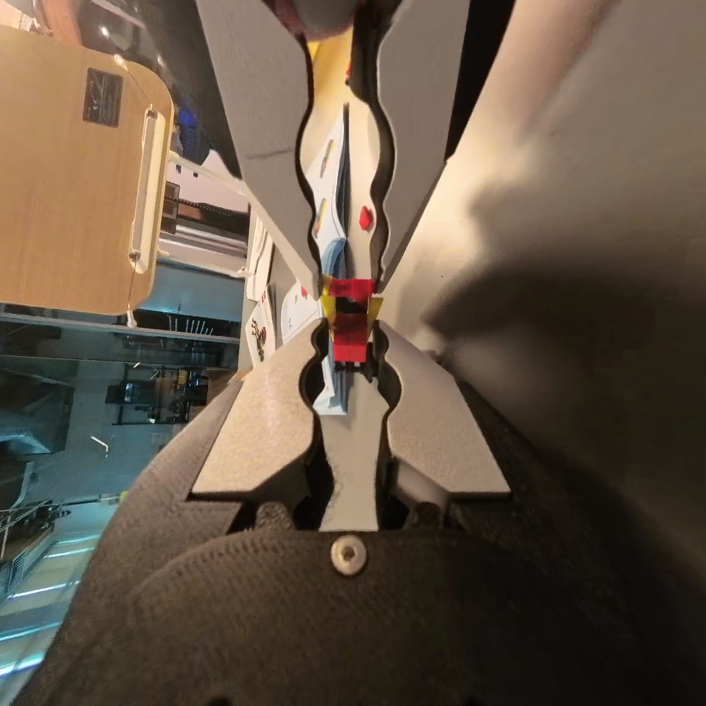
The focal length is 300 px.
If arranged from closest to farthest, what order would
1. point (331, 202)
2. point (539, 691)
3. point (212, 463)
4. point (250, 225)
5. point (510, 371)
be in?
point (539, 691)
point (212, 463)
point (510, 371)
point (331, 202)
point (250, 225)

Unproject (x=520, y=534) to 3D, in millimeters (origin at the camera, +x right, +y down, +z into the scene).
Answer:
(32, 35, 57)

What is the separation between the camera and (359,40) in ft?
0.317

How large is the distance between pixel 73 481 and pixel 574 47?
6.437 m

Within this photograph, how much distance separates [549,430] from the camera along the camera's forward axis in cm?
9.5

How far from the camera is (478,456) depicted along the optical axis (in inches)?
2.81

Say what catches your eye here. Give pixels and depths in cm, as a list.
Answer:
- table [554, 160]: 10.3 cm
- red-and-yellow model [349, 324]: 14.4 cm
- instruction booklet [332, 183]: 25.0 cm
- loose red brick [366, 219]: 20.2 cm

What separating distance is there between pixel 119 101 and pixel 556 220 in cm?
56.3

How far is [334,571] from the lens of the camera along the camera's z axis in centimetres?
4.8

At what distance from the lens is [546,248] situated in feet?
0.334

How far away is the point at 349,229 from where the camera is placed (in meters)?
0.231

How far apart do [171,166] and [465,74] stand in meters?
3.026

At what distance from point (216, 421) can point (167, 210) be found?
249.2 centimetres

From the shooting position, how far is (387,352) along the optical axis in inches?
4.29

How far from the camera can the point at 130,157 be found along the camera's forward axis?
0.398 metres

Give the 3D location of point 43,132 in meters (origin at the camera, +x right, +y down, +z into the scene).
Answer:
(-0.394, -0.280, 0.377)

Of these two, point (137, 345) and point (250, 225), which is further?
point (137, 345)
